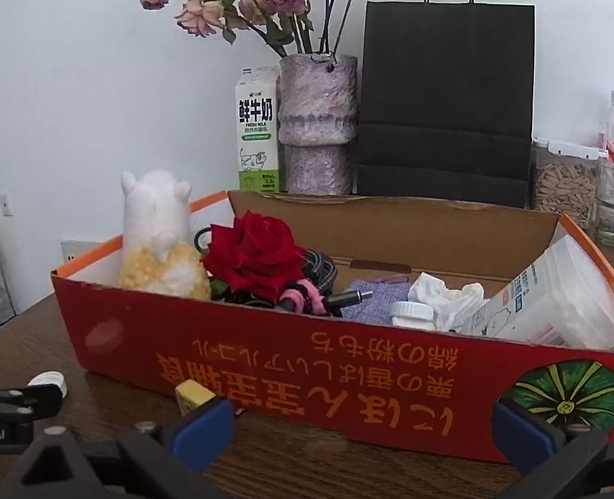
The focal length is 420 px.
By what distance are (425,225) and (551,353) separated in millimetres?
240

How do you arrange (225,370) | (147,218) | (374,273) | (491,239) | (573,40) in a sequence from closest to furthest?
(225,370) → (147,218) → (491,239) → (374,273) → (573,40)

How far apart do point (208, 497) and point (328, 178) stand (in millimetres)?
635

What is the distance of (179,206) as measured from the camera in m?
0.276

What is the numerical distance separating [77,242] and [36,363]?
1.008 meters

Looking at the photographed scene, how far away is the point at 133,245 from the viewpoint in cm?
26.6

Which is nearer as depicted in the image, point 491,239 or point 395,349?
point 395,349

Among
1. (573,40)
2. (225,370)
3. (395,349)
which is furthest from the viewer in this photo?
(573,40)

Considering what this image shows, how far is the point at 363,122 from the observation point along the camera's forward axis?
60.8 cm

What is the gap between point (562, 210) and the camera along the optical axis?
52.9cm

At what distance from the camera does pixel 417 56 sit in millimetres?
554

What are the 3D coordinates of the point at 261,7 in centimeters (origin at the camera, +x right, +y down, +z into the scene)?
(-8.5, -39.6, 59.9)

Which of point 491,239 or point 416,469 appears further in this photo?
point 491,239

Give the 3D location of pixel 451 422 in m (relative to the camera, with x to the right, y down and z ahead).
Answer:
(0.060, 0.073, 0.159)

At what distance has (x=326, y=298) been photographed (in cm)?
24.6

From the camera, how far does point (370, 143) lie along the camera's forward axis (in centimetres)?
61.2

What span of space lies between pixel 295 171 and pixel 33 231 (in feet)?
3.577

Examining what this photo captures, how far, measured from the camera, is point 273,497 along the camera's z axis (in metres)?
0.158

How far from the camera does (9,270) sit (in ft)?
4.581

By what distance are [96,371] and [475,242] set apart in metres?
0.321

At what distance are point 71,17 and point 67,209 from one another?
575 millimetres

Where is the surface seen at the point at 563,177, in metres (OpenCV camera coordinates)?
(0.361, -0.115, 0.512)

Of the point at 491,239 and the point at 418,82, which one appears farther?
the point at 418,82
